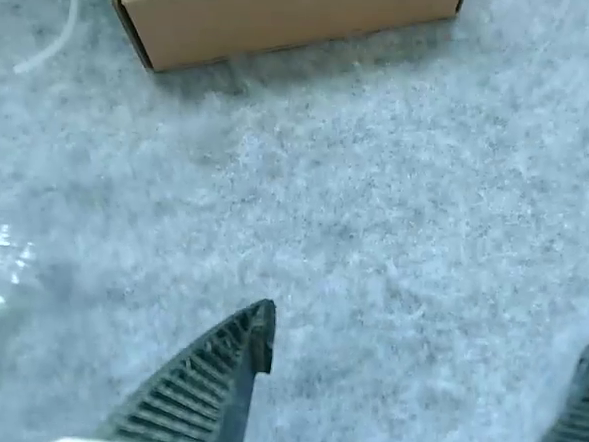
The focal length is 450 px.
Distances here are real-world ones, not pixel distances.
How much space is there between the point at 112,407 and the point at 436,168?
14.9 centimetres

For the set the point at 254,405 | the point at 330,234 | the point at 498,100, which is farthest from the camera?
the point at 498,100

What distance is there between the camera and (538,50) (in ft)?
0.68

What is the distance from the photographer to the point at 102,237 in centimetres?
17.7

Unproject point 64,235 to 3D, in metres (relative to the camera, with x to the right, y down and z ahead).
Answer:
(-0.089, 0.006, 0.178)

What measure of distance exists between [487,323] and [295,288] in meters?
0.07

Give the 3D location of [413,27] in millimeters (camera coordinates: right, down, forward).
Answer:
(57, -93, 217)

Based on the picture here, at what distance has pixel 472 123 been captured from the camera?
19.2cm

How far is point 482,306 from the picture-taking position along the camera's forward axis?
6.25 inches

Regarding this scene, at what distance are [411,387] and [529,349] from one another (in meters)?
0.04

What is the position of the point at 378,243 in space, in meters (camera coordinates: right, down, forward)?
(0.032, 0.009, 0.171)

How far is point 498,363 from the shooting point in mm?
150

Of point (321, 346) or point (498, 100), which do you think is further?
point (498, 100)

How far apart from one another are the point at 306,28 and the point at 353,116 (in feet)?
0.15

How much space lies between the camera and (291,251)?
171 mm

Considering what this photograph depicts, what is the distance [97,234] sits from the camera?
0.18 metres

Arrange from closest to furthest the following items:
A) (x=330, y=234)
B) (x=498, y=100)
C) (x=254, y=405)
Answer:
(x=254, y=405) → (x=330, y=234) → (x=498, y=100)

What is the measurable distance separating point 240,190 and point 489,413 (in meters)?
0.12

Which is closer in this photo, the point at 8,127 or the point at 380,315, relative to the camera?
the point at 380,315

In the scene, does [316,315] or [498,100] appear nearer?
[316,315]

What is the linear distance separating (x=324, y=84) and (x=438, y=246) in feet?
0.29

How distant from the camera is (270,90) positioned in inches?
8.03

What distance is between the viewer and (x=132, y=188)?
18.6 cm
